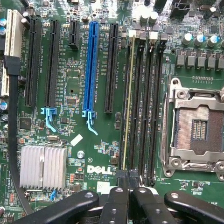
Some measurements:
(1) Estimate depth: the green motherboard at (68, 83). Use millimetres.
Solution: It's about 194 millimetres away.
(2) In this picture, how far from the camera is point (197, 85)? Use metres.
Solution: It's roughly 0.190 metres from the lens.
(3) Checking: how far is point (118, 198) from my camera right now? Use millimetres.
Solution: Maybe 98 millimetres.
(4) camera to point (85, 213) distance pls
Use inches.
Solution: Estimated at 3.6 inches.
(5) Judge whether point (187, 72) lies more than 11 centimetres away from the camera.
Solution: yes
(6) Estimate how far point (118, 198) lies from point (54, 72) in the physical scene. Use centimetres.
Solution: Around 14.0 centimetres, point to point.
